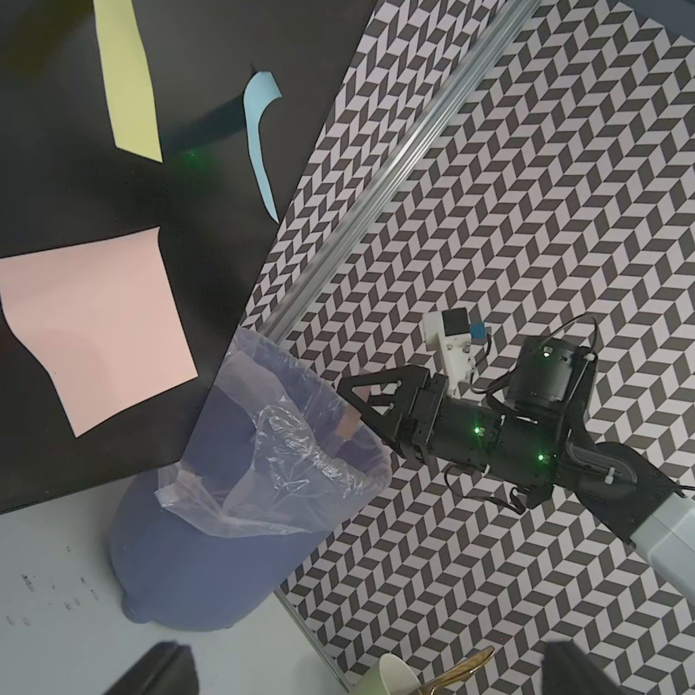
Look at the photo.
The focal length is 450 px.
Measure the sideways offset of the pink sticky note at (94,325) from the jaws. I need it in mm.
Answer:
Left: 112 mm.
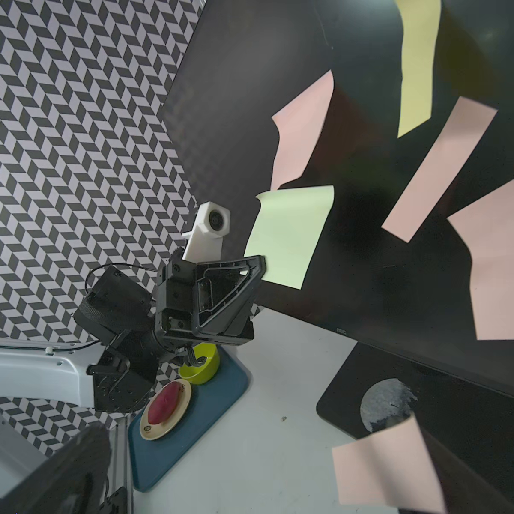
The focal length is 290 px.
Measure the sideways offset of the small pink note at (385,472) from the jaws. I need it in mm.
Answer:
Right: 41 mm.
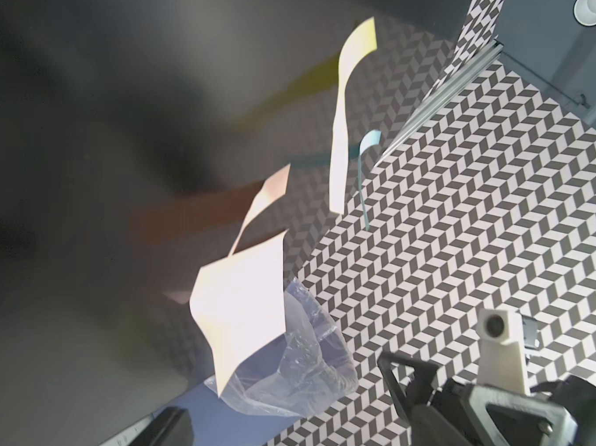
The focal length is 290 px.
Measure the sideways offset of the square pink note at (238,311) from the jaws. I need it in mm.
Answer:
Left: 25 mm.
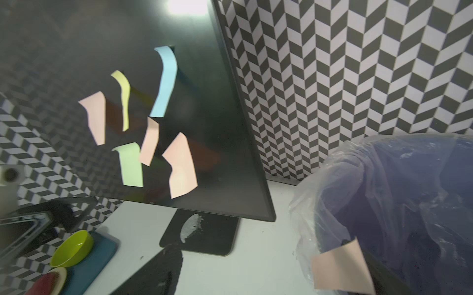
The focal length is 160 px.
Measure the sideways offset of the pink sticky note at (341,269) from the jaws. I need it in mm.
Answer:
Right: 43 mm.
